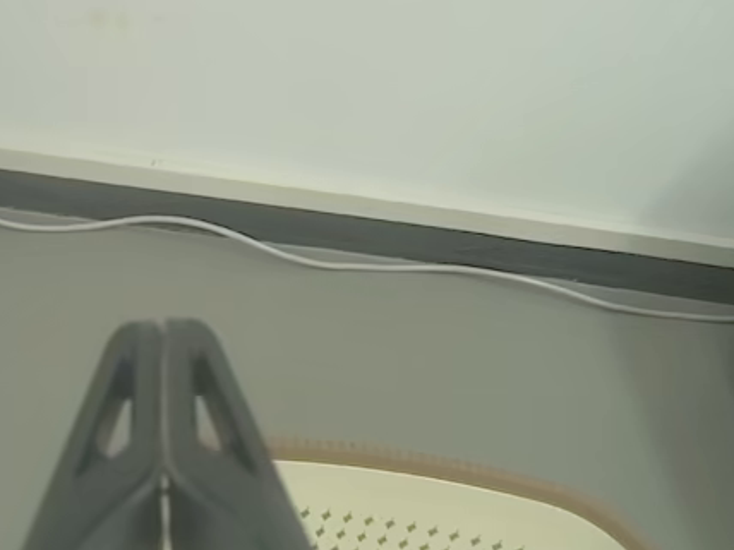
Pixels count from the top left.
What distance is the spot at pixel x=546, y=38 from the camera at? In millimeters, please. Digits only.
751
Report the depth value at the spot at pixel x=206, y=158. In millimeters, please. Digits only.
802
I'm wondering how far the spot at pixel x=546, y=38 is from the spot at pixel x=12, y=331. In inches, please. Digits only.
20.4
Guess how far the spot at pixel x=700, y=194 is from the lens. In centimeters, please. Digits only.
88.5
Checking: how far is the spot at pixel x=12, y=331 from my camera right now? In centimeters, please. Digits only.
68.5
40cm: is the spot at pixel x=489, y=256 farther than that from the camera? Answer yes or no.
yes
